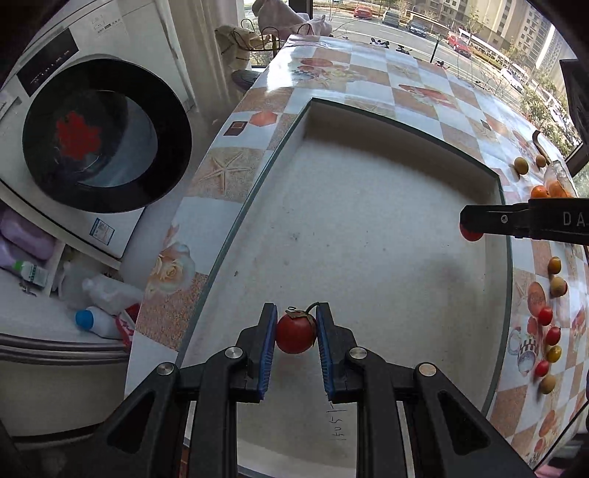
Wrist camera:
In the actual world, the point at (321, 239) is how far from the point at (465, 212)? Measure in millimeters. about 108 millimetres
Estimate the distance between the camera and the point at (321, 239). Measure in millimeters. about 165 millimetres
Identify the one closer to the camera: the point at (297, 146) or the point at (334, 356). the point at (334, 356)
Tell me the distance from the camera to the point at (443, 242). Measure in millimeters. about 164 millimetres
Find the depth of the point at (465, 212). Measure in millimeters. about 123 millimetres
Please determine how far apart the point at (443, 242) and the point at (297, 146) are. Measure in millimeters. about 155 millimetres
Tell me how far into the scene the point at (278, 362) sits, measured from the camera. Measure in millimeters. about 136 millimetres
